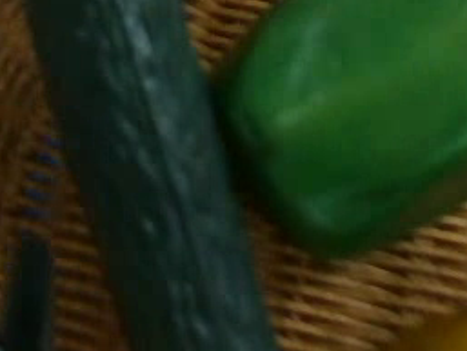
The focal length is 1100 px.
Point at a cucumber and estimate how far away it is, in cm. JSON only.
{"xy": [128, 90], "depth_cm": 24.9}
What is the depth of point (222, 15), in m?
0.331
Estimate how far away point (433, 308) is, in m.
0.287
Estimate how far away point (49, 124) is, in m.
0.320
